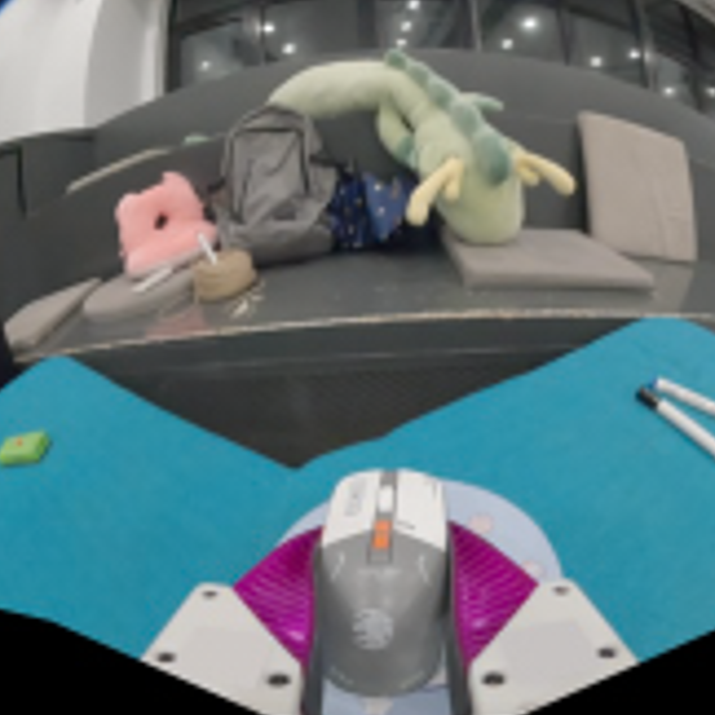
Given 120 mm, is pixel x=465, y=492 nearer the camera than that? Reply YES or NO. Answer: NO
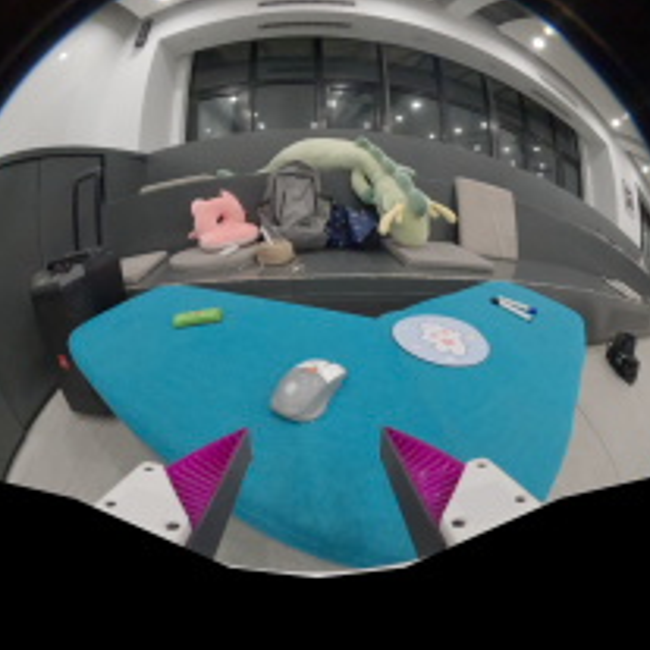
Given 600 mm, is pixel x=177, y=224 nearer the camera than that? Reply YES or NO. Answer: NO
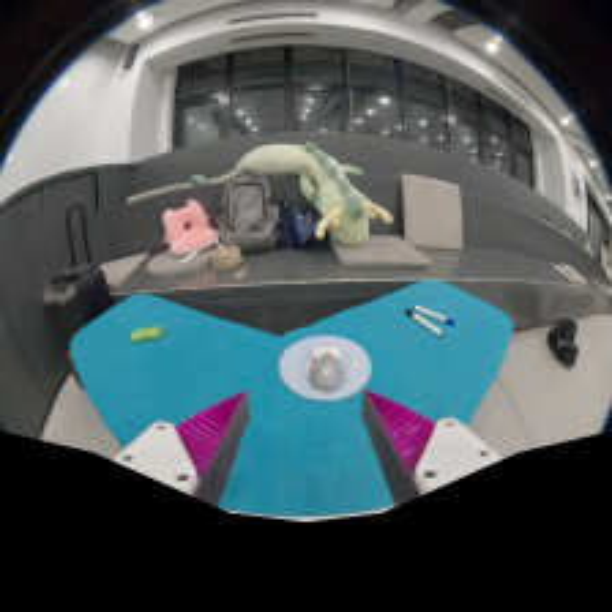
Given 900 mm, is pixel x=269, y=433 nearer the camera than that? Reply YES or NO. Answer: YES
